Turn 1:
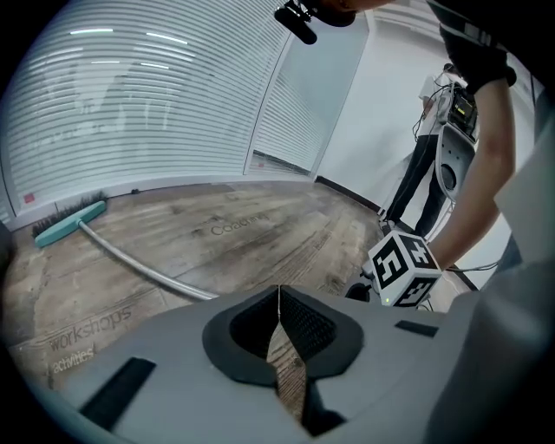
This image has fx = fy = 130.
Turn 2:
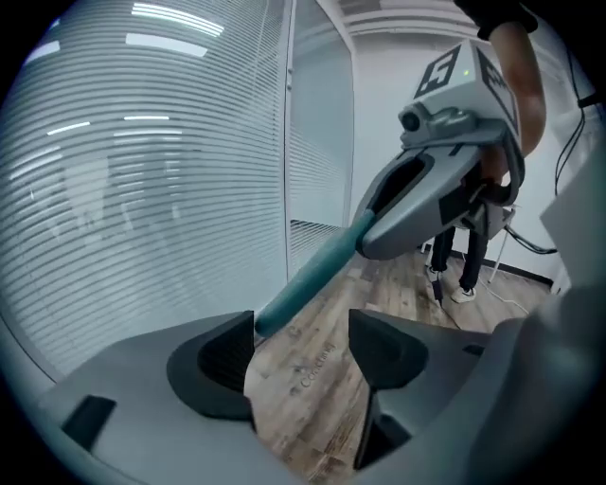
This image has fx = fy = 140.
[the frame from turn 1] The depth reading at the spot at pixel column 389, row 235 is 6.2 inches.
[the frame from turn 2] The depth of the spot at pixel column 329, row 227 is 48.0 inches.
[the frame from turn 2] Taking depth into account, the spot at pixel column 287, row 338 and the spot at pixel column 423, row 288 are 37.7 inches apart.
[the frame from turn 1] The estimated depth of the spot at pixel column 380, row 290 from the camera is 5.6 inches.
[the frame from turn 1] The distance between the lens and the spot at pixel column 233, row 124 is 20.7 inches.
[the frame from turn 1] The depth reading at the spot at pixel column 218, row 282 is 8.4 inches.
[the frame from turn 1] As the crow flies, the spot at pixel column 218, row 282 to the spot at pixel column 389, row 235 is 11.5 inches.
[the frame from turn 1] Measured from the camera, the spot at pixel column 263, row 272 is 10.5 inches away.
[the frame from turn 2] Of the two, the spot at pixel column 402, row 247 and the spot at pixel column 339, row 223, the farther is the spot at pixel column 339, row 223.
